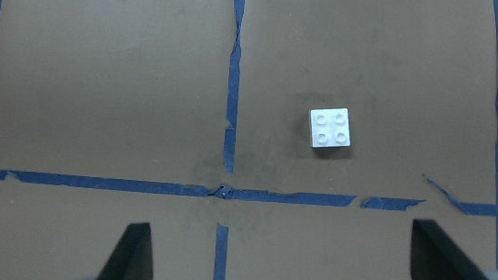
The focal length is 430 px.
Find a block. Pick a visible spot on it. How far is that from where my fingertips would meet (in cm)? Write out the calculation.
Where the fingertips would meet: at (279, 231), depth: about 16.0 cm
Block: at (330, 126), depth: about 36.4 cm
Ahead = object depth - fingertip depth = 36.4 - 16.0 = 20.4 cm
Right of the fingertips: about 5.9 cm
Down from the fingertips: about -1.7 cm
Distance = sqrt(ahead^2 + right^2 + down^2) = sqrt(20.4^2 + 5.9^2 + (-1.7)^2) = 21.3 cm
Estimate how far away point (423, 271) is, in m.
0.135
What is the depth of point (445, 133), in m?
0.376
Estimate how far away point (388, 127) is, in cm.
38.0
